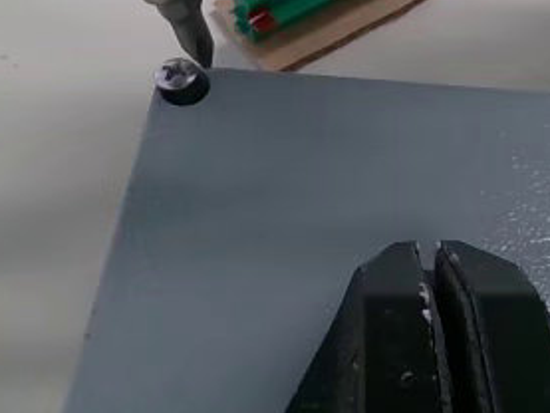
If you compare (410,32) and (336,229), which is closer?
(336,229)

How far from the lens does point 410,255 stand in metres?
0.10

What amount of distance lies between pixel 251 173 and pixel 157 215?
1.4cm

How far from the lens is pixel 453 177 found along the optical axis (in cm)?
11.0

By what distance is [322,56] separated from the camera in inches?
7.92

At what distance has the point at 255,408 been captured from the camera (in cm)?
9.3

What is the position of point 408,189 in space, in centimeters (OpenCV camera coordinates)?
(1.9, -0.2, 10.9)

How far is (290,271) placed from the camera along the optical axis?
10.4 centimetres

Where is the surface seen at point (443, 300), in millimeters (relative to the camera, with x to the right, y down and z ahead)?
(20, 11, 89)

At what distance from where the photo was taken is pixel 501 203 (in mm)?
107

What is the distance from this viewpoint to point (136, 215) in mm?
110

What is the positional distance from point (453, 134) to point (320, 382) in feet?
0.17

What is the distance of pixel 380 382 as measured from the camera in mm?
68

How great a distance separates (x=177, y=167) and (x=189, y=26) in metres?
0.03

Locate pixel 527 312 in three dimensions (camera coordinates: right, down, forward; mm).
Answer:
(25, 10, 75)

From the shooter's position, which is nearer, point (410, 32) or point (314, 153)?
point (314, 153)

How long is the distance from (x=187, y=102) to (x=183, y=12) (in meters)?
0.02

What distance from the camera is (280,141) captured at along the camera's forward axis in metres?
0.11

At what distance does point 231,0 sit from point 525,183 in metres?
0.12

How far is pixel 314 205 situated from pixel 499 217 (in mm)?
25
